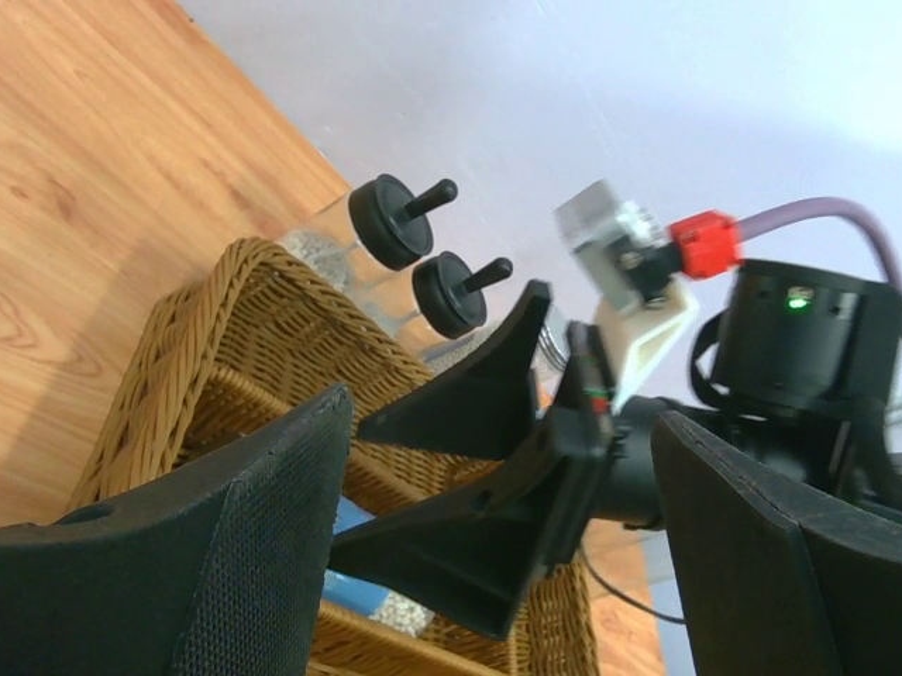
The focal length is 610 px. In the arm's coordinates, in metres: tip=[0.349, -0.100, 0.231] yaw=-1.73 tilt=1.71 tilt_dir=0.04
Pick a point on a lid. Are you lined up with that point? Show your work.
Lid: at (388, 211)
Going straight down, the gripper lands at: (10, 654)
Error right in the image ≈ 0.005 m
Error up in the image ≈ 0.259 m
Image right, in the arm's axes = (cos(yaw), sin(yaw)) = (cos(-1.73), sin(-1.73)) = (-0.159, -0.987)
Image up, in the arm's axes = (-sin(yaw), cos(yaw)) = (0.987, -0.159)
Move = error right × image right + error up × image up = 0.005 × (-0.159, -0.987) + 0.259 × (0.987, -0.159) = (0.255, -0.046) m
Goal = tip + move = (0.349, -0.100) + (0.255, -0.046) = (0.604, -0.146) m
Length of the move = √(0.255² + (-0.046)²) = 0.259 m
Lined up (within 0.02 m)? 0.259 ≥ 0.02, so no
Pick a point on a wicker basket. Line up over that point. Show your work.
Wicker basket: at (254, 337)
Going straight down, the gripper lands at: (10, 654)
Error right in the image ≈ 0.009 m
Error up in the image ≈ 0.199 m
Image right, in the arm's axes = (cos(yaw), sin(yaw)) = (cos(-1.73), sin(-1.73)) = (-0.159, -0.987)
Image up, in the arm's axes = (-sin(yaw), cos(yaw)) = (0.987, -0.159)
Move = error right × image right + error up × image up = 0.009 × (-0.159, -0.987) + 0.199 × (0.987, -0.159) = (0.195, -0.041) m
Goal = tip + move = (0.349, -0.100) + (0.195, -0.041) = (0.544, -0.141) m
Length of the move = √(0.195² + (-0.041)²) = 0.199 m
Lined up before moving (within 0.02 m)? 0.199 ≥ 0.02, so no
